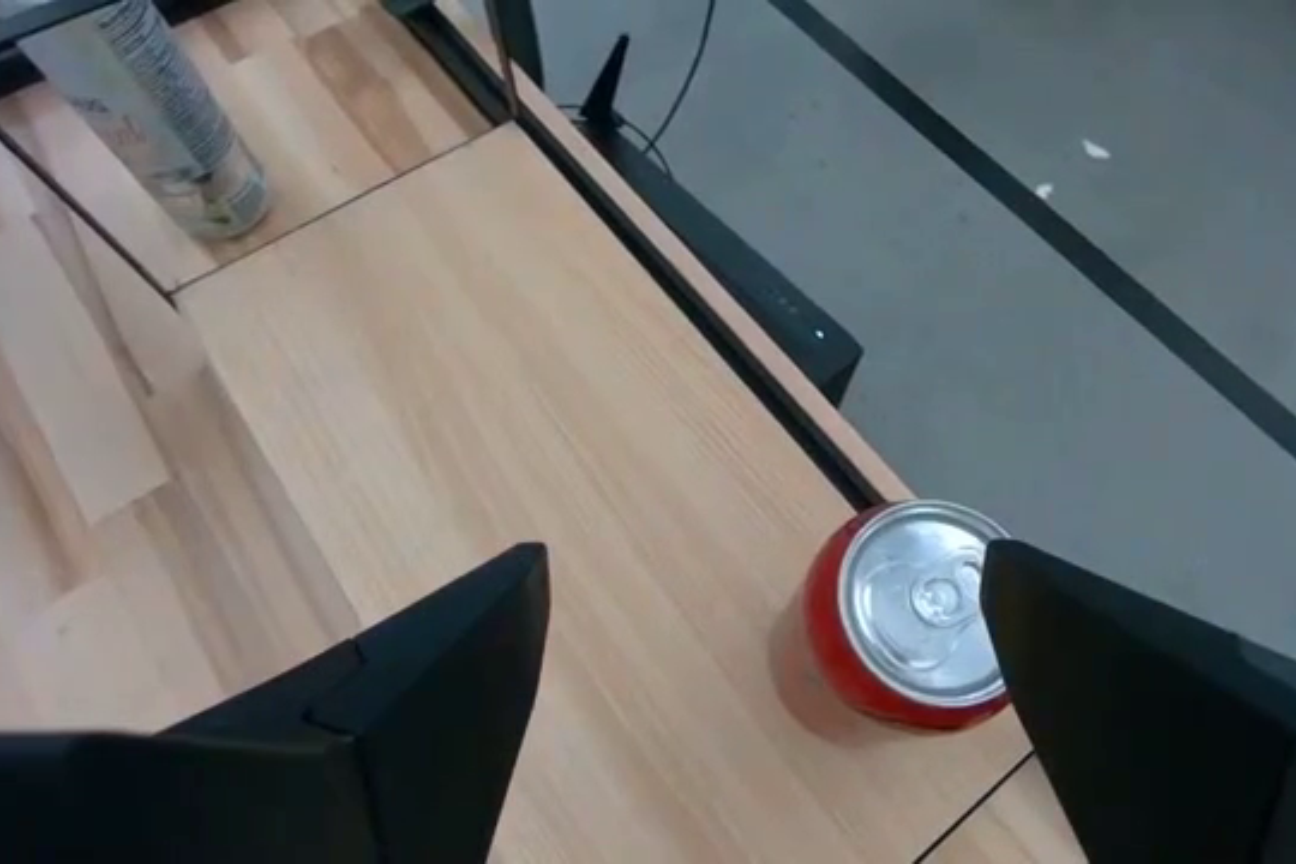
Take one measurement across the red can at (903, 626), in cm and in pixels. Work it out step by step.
True size ~ 5.8 cm
Edge pixels: (902, 502), (905, 723)
Apparent size = sqrt((905 - 902)**2 + (723 - 502)**2) = 221 px
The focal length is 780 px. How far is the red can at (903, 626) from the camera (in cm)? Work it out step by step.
Depth = focal length * true size / apparent size = 780 * 5.8 / 221 = 20.5 cm
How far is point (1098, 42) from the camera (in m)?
1.739
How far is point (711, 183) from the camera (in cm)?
153.0
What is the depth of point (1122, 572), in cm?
122.5
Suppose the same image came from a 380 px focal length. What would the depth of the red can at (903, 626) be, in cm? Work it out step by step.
Depth = focal length * true size / apparent size = 380 * 5.8 / 221 = 10.0 cm
